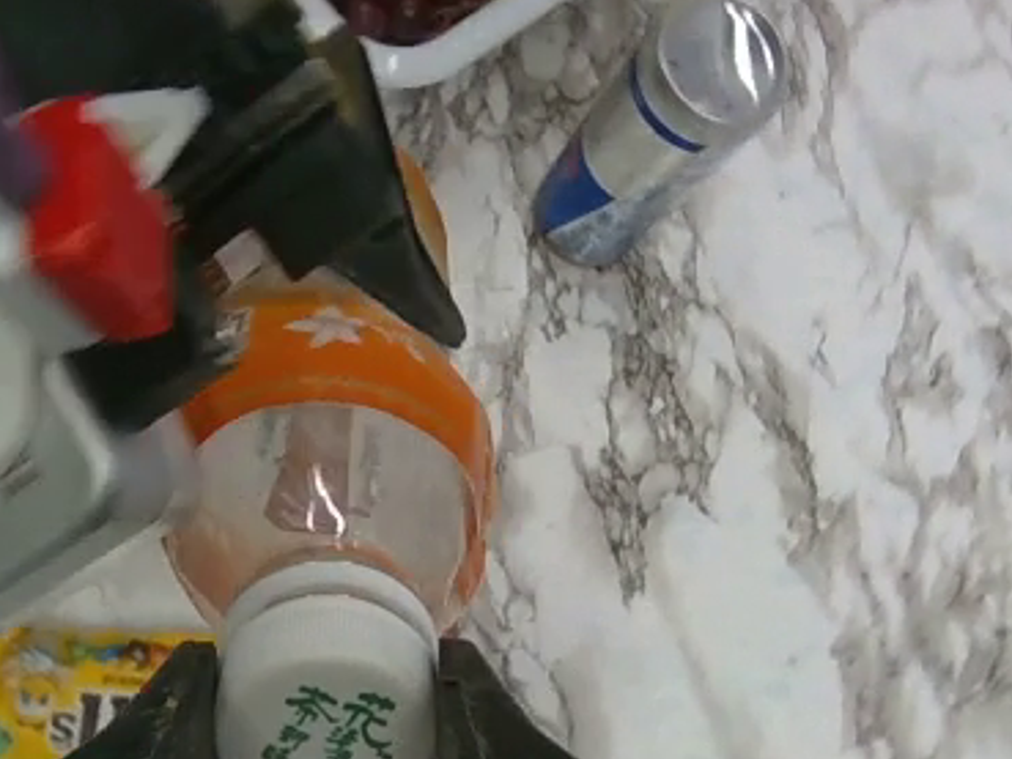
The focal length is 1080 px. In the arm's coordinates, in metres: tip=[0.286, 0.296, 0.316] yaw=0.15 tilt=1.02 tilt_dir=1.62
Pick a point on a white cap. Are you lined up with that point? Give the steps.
White cap: at (324, 722)
Spot straight below the gripper: (333, 665)
Offset right in the picture ≈ -0.002 m
Offset up in the picture ≈ -0.008 m
Picture right, in the arm's axes = (cos(yaw), sin(yaw)) = (cos(0.15), sin(0.15)) = (0.989, 0.149)
Picture up, in the arm's axes = (-sin(yaw), cos(yaw)) = (-0.149, 0.989)
Move = offset right × picture right + offset up × picture up = -0.002 × (0.989, 0.149) + (-0.008) × (-0.149, 0.989) = (-0.001, -0.008) m
Goal = tip + move = (0.286, 0.296) + (-0.001, -0.008) = (0.285, 0.288) m
Distance to move = √((-0.001)² + (-0.008)²) = 0.008 m
Lined up (within 0.02 m)? 0.008 < 0.02, so yes
